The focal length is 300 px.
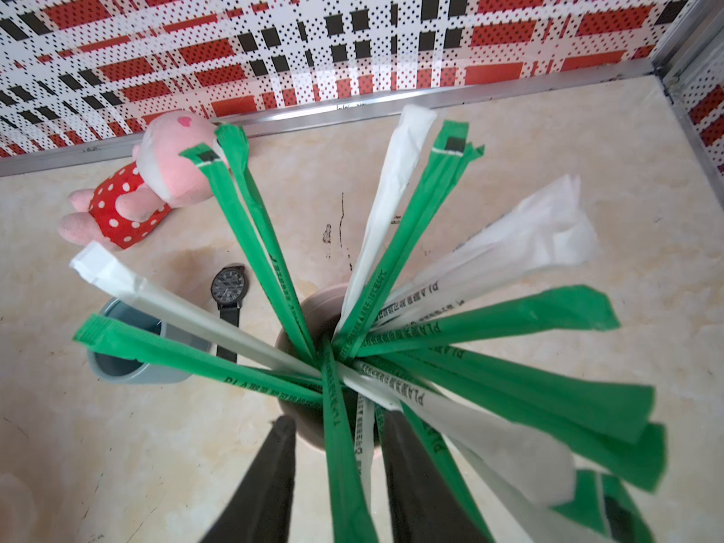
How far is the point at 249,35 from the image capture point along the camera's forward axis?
35.6 cm

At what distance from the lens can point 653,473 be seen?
0.072m

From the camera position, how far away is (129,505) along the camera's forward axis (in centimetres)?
27.0

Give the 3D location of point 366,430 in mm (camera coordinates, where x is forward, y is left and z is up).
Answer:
(171, -2, -82)

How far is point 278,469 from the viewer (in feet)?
0.234

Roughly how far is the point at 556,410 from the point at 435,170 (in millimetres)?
85

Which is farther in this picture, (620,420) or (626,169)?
(626,169)

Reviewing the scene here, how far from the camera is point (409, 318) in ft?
0.582

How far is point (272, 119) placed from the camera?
16.46 inches

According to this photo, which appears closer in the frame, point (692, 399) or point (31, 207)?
point (692, 399)

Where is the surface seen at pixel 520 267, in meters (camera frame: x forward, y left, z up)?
(0.111, -0.055, 0.001)

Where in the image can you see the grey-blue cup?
(124, 371)

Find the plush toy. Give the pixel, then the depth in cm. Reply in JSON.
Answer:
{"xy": [135, 202], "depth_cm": 29.4}

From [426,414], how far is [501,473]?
0.045 m

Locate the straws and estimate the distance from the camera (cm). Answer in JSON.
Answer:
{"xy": [487, 325], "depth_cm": 12.7}

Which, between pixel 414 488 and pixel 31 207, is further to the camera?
pixel 31 207

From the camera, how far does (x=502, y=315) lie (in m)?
0.122

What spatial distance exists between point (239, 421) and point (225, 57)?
410 millimetres

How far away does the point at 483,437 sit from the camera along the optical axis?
9.7 cm

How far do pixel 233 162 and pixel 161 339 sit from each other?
74 millimetres

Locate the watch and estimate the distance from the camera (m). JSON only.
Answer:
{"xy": [229, 286], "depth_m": 0.324}
